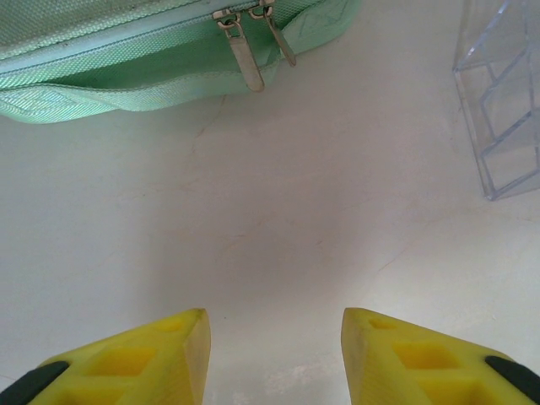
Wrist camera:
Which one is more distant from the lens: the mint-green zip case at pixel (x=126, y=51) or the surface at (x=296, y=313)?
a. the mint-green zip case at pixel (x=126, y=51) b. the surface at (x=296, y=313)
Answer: b
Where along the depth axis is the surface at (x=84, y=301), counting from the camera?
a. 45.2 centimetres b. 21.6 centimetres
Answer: b
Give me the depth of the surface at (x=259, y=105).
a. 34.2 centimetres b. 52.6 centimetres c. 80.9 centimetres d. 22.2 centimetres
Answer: d
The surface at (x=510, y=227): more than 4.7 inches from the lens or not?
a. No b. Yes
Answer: b
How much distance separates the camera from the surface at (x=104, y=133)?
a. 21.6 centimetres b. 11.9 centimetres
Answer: a
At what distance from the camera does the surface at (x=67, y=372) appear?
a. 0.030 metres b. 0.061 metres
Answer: b
